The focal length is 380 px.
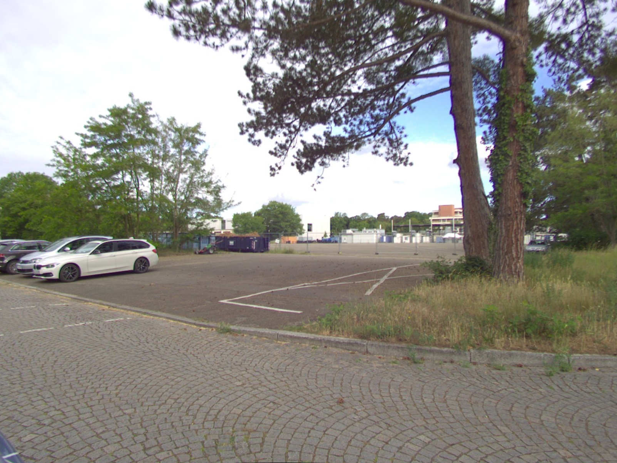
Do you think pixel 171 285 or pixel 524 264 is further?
pixel 171 285

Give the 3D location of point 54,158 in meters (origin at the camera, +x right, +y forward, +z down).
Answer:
(-15.50, 22.52, -4.33)

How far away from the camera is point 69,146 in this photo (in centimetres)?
2304

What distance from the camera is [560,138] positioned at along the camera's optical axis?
1451 centimetres

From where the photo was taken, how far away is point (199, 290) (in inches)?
432

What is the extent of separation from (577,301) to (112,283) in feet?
42.8

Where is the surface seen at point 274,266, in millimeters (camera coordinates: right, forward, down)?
(-1627, 17909, 1595)

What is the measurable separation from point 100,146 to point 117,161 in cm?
234

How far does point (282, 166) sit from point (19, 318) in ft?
30.4

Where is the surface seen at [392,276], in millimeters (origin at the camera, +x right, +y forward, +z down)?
(2880, 13574, 1499)

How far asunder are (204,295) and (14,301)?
191 inches

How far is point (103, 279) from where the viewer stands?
47.0ft

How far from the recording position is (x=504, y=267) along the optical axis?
9.68 metres

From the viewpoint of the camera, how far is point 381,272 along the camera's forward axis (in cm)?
1475

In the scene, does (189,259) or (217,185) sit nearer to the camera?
(189,259)

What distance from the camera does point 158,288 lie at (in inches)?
452

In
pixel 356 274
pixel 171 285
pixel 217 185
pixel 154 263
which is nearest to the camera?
pixel 171 285

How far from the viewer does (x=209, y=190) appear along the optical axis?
91.5 feet

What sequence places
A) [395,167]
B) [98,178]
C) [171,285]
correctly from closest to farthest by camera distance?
[171,285], [395,167], [98,178]

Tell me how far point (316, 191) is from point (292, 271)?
327 cm

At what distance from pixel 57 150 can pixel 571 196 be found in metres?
40.6

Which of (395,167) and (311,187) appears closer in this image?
(311,187)

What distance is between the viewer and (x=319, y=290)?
10.5 meters
